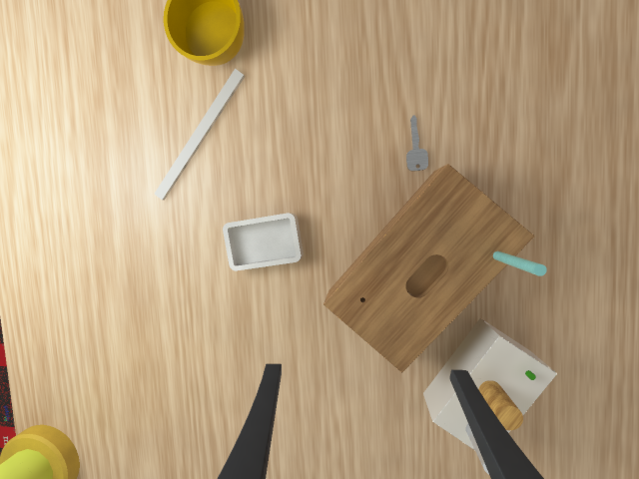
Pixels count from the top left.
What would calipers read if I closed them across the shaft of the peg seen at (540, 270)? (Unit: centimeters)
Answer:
0.8
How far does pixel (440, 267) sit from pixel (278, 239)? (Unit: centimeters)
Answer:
16.2
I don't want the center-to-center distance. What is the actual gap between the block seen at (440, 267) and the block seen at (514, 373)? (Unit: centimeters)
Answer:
4.0
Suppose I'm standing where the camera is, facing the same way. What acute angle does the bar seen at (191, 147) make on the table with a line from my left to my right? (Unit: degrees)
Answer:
53
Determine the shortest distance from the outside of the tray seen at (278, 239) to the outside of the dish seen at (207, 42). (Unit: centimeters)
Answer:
15.5
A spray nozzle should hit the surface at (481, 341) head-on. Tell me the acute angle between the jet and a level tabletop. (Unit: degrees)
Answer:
0
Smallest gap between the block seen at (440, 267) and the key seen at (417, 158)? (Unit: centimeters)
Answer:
0.8
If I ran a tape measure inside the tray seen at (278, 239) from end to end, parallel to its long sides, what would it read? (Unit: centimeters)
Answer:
6.6
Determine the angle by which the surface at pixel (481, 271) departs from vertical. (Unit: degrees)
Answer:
90
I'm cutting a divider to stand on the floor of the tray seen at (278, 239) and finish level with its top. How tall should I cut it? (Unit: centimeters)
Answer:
1.1
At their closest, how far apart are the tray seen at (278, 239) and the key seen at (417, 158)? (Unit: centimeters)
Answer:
12.1
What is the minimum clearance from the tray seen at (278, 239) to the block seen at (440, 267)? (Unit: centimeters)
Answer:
4.4
